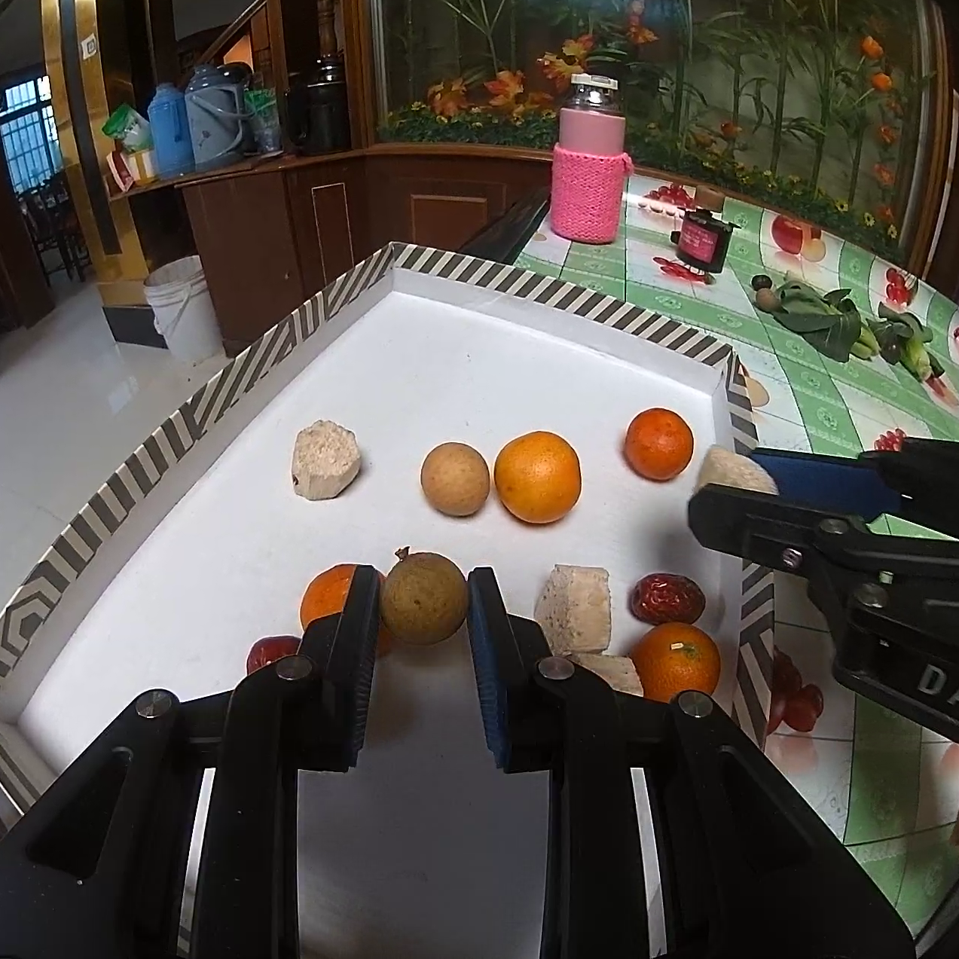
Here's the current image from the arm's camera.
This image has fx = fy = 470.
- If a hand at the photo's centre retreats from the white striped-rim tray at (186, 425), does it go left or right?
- right
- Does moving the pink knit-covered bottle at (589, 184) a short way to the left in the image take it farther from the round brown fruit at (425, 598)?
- no
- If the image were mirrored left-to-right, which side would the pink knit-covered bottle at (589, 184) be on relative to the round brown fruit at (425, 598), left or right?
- left
